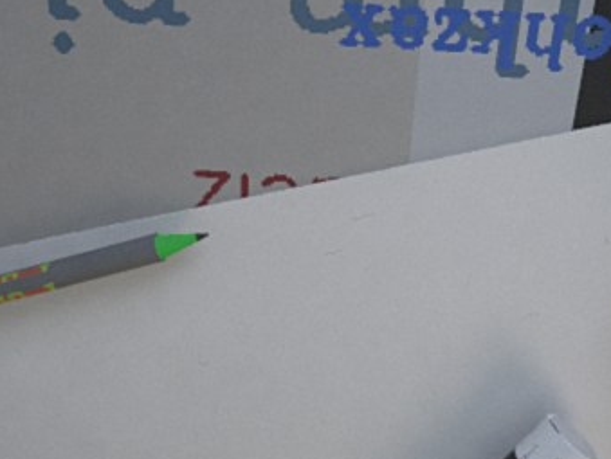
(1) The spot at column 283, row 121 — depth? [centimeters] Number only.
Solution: 20.4
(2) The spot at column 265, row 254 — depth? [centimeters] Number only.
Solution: 21.6
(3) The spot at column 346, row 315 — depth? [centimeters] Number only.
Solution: 22.1
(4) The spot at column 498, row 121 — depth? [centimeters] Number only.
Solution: 20.2
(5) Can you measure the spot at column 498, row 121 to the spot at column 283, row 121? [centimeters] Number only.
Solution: 6.1
